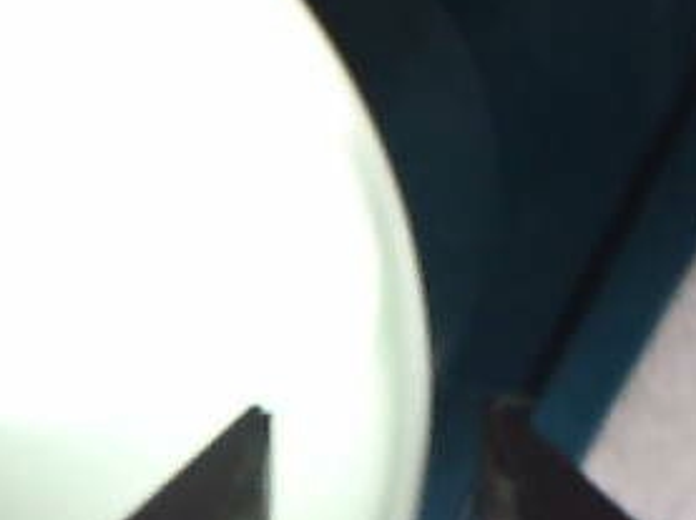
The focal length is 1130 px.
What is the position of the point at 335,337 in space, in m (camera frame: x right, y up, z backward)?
(-0.002, -0.010, -0.145)

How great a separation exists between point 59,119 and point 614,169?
8.0cm

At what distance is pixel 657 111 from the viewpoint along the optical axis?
0.155 m

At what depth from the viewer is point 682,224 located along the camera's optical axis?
157mm

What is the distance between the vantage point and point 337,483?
135mm

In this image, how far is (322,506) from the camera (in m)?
0.138

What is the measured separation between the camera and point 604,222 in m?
0.160

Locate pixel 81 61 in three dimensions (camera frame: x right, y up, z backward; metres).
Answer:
(-0.038, 0.028, -0.160)

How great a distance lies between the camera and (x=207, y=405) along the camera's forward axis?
0.171 meters

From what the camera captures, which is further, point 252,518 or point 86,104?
point 86,104

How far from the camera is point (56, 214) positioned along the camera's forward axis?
0.558 feet

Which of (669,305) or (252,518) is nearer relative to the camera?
(252,518)

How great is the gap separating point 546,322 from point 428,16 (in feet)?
0.155

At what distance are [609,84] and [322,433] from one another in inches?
2.42

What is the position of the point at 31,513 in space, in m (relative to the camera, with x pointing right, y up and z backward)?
(-0.047, -0.038, -0.175)

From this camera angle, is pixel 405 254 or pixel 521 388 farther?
pixel 521 388

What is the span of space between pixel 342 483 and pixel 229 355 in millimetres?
40

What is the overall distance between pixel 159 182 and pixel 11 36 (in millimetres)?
29

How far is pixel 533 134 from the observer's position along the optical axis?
0.522ft

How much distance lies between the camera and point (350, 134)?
10.7cm
